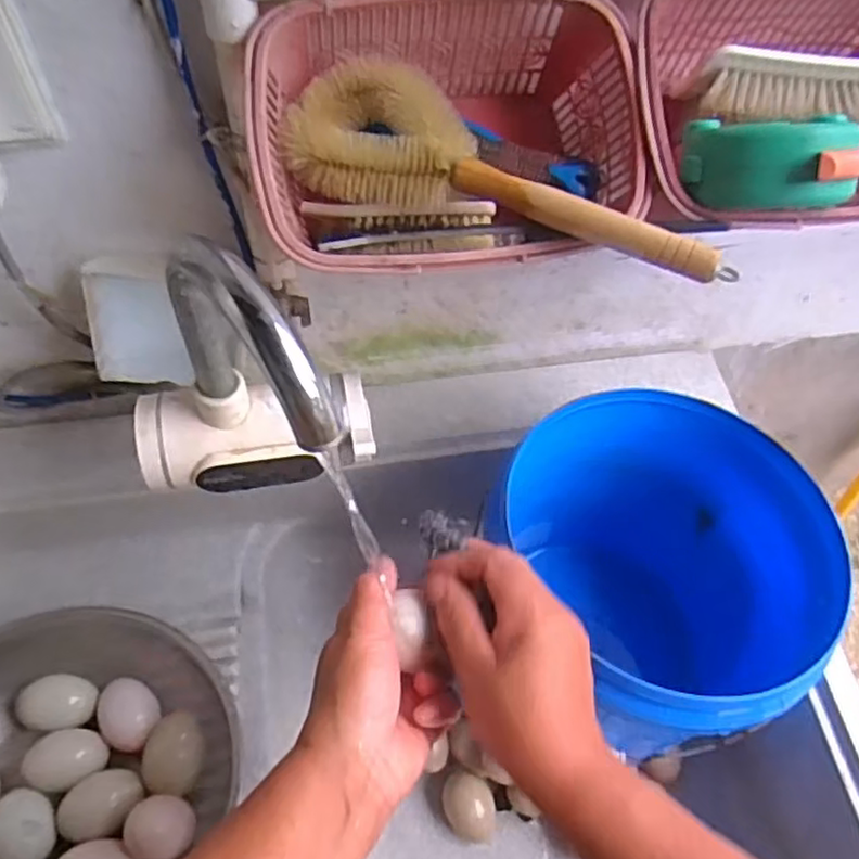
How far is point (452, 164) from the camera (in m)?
0.38
